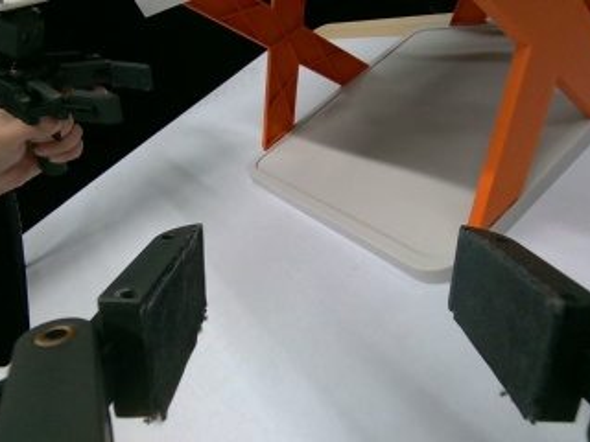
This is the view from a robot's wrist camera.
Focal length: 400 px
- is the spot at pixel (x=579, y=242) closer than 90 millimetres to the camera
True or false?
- False
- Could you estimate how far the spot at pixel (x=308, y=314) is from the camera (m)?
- It's 0.241 metres away.
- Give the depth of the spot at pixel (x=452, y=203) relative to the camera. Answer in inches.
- Estimated at 9.4 inches.
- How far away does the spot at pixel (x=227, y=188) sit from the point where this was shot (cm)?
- Around 39.8 centimetres.
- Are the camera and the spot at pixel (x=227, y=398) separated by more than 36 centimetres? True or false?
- False
